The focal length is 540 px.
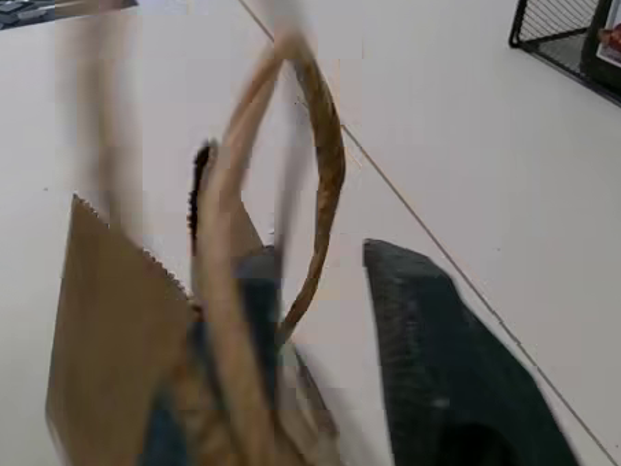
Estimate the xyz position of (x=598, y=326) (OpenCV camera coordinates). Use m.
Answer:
(0.138, 0.045, 0.271)

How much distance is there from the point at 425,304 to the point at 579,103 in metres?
0.402

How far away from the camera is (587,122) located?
0.397m

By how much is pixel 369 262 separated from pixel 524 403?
0.035 metres

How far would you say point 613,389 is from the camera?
0.248 metres

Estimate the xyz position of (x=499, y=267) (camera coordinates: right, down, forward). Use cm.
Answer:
(10.1, 1.8, 29.8)

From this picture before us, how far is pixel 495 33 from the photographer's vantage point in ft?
1.642

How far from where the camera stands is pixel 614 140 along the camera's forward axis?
1.250ft

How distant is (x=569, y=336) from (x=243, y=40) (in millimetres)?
378

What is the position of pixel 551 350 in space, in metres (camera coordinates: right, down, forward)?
(0.112, 0.054, 0.261)

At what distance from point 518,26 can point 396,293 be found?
0.455 meters

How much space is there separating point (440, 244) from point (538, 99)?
0.184 m

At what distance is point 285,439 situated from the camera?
0.241 ft

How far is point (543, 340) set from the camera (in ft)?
0.870

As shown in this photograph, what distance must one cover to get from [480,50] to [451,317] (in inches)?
18.02

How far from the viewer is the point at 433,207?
33.3 centimetres

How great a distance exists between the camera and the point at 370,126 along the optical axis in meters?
0.395

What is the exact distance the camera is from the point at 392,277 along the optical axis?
8.2 centimetres
